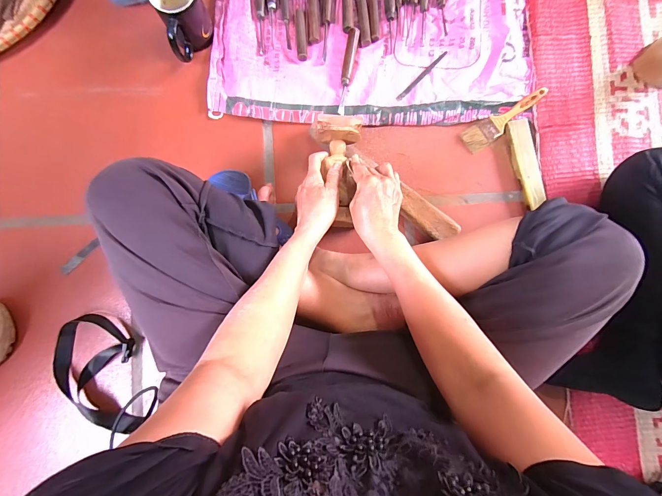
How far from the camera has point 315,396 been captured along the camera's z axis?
0.290m

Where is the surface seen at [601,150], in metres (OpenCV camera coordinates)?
(0.527, -0.189, 0.613)

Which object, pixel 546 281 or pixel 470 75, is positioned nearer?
pixel 546 281

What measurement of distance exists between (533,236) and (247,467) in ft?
1.315

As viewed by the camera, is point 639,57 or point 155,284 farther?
point 639,57

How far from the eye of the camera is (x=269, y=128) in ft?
1.999

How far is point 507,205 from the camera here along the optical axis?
0.617 m

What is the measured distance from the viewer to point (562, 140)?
0.611m

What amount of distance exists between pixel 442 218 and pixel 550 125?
0.293m

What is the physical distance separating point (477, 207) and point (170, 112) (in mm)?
621

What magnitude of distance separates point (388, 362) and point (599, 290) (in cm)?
26.8

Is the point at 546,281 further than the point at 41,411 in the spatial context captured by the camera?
No

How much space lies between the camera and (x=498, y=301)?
1.348ft

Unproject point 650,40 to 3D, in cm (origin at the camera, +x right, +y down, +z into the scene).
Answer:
(64.2, -41.8, 63.2)

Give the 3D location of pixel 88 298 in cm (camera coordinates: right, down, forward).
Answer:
(-45.6, 9.5, 59.3)

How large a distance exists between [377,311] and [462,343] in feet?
0.540

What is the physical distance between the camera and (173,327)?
394mm

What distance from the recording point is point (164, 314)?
0.390m

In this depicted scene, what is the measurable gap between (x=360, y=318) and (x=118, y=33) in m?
0.718

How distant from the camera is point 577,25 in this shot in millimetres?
625

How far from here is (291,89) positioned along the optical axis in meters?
0.611
